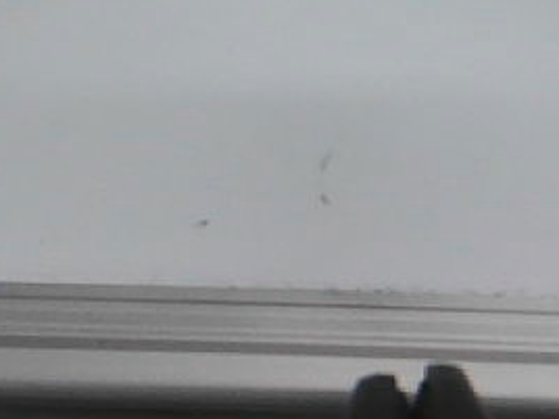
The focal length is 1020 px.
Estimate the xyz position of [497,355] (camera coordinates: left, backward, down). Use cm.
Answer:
(-3.8, -17.6, 2.6)

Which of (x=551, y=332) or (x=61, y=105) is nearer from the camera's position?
(x=551, y=332)

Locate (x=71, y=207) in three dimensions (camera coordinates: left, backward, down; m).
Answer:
(0.038, -0.195, -0.001)

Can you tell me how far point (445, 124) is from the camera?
187mm

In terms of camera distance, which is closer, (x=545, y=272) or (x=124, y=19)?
(x=545, y=272)

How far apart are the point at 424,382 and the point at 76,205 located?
0.10 metres

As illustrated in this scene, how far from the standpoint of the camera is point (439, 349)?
178 mm

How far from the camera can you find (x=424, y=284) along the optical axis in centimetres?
18.2

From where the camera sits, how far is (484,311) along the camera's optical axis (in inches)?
7.04

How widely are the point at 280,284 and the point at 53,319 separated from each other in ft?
0.13

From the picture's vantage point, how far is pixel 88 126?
0.648 ft

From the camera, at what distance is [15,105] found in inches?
7.88

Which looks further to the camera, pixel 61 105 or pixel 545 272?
pixel 61 105

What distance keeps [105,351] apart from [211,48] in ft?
0.19

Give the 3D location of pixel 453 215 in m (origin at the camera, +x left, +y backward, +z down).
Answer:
(-0.032, -0.184, 0.001)

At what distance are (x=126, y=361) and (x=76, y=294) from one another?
0.050 feet

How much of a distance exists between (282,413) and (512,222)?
0.176 ft

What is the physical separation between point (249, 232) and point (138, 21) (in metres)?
0.05

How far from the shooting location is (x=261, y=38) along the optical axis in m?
0.20

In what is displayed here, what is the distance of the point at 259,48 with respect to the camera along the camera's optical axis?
0.20 m

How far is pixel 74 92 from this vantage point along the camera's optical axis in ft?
0.65
